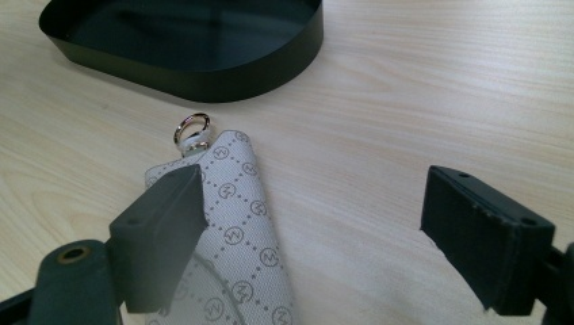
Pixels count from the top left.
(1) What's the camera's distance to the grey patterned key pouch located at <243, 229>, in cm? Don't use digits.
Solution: Thirteen centimetres
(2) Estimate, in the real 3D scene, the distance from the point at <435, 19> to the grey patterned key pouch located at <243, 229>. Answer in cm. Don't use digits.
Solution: Twenty-three centimetres
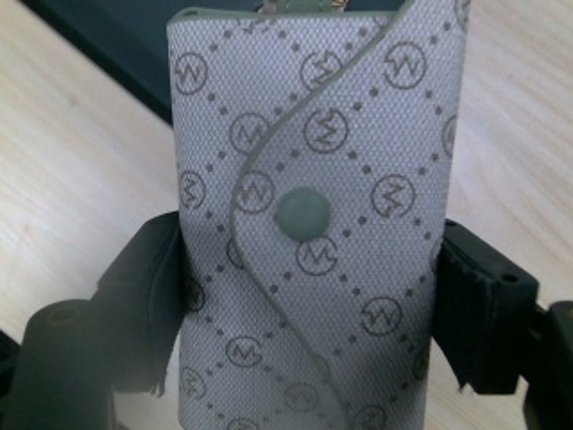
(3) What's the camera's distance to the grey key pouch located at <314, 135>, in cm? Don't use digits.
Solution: Seven centimetres
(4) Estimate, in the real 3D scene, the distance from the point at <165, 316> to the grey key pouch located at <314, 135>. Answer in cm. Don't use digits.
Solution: Four centimetres
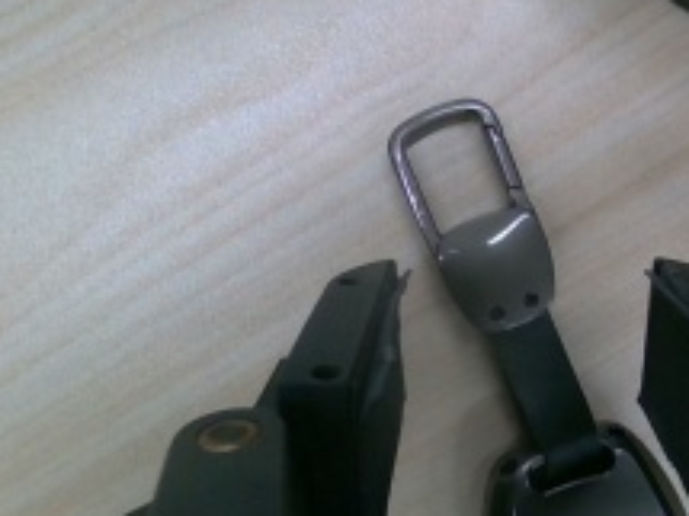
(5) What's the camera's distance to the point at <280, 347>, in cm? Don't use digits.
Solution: Fourteen centimetres
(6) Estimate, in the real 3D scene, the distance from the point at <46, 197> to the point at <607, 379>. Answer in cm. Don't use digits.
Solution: Eleven centimetres
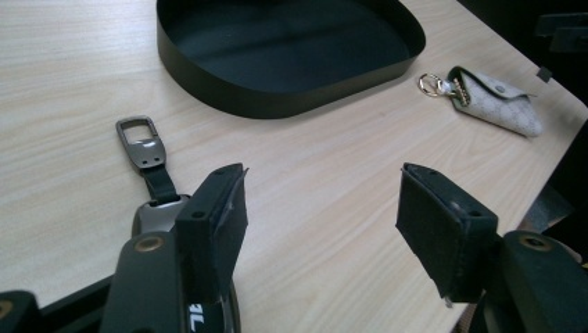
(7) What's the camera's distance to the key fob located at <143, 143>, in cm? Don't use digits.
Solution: Eighteen centimetres
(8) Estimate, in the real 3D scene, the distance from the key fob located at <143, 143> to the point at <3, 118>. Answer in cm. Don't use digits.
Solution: Eight centimetres
